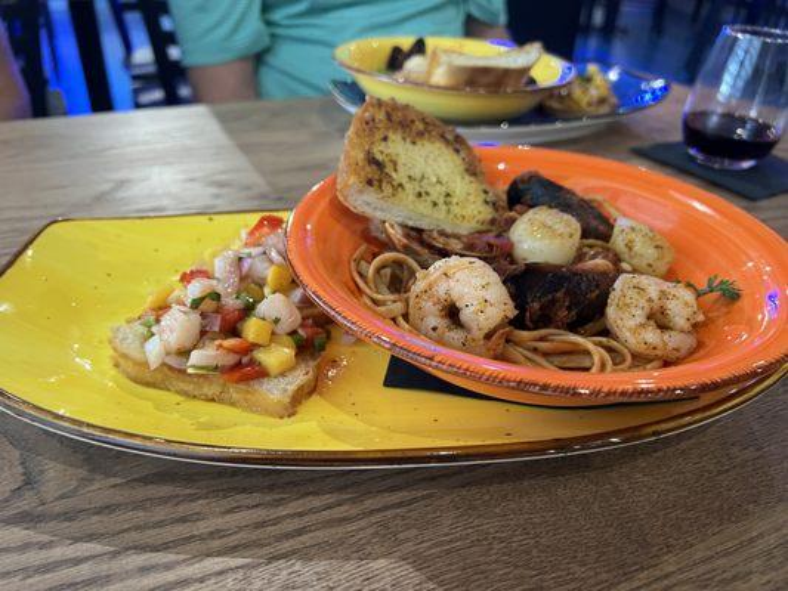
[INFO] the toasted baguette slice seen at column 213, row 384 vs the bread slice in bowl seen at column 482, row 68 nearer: toasted baguette slice
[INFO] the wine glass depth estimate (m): 0.681
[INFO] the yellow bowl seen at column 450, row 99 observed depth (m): 0.693
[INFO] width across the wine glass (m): 0.074
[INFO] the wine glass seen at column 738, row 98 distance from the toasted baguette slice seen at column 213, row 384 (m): 0.470
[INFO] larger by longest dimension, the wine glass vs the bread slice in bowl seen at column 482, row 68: wine glass
